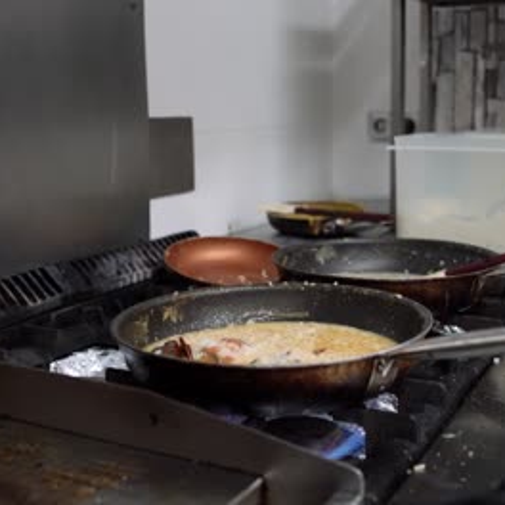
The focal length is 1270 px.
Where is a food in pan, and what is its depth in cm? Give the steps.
Location: (272, 345)
Edges: (146, 347), (395, 343)
Apparent size = √((395 − 146)² + (347 − 343)²) = 249 px
True size ≈ 24.7 cm
Distance from the camera = focal length × true size / apparent size = 1270 × 24.7 / 249 = 126.0 cm
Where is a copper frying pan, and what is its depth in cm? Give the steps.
Location: (222, 261)
Edges: (165, 257), (278, 268)
Apparent size = √((278 − 165)² + (268 − 257)²) = 114 px
True size ≈ 14.4 cm
Distance from the camera = focal length × true size / apparent size = 1270 × 14.4 / 114 = 160.4 cm
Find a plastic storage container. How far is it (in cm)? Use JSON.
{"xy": [483, 188], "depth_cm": 168.8}
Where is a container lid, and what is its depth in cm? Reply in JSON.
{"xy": [486, 142], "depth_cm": 168.5}
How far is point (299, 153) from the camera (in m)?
2.197
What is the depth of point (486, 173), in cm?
168.2
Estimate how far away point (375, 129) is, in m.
2.263
